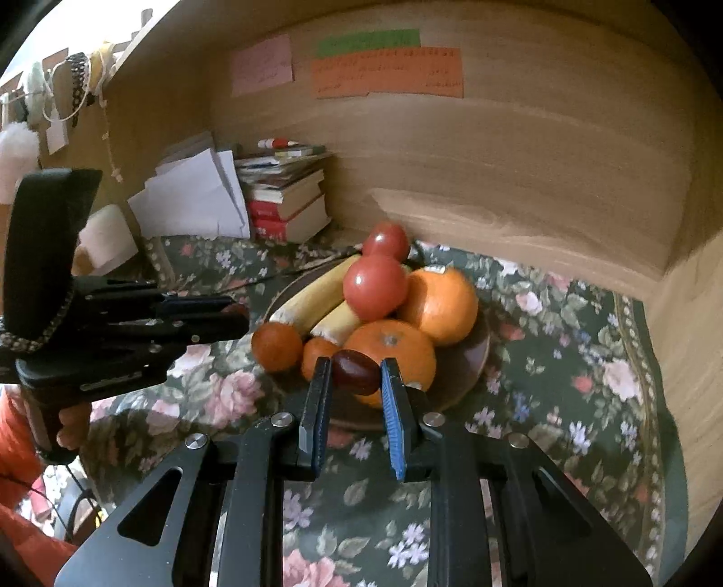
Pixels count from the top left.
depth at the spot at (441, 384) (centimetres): 19.0
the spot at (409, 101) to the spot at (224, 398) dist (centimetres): 36.7
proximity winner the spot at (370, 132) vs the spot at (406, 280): spot at (406, 280)
